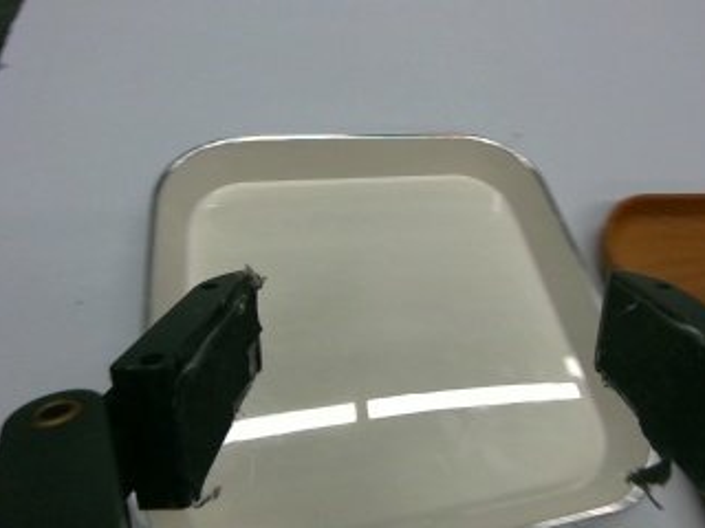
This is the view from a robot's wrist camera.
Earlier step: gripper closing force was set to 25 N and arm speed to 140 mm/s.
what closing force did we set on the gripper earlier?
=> The gripper closing force was set to 25 N.
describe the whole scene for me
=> The camera looks down at an empty cream tray with rounded corners on a plain light surface, with bright light reflecting off its glossy base. Two dark, worn gripper fingers come in from the lower left and right. Part of a brown, wood-like tray shows at the right edge.
Estimate depth: point (490, 278). Answer in cm.
=> 21.4
Depth estimate for the dish @ (375, 331), please. Answer in cm.
=> 20.1
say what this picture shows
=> A shiny cream tray with a metallic-looking rim sits on a pale surface between two dark gripper fingers, with part of a brown tray at the right.
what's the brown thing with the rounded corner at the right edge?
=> It looks like a brown wooden tray or dish, only partly in view.
For point (100, 201) and point (192, 379), whose distance to the camera is larger?
=> point (100, 201)
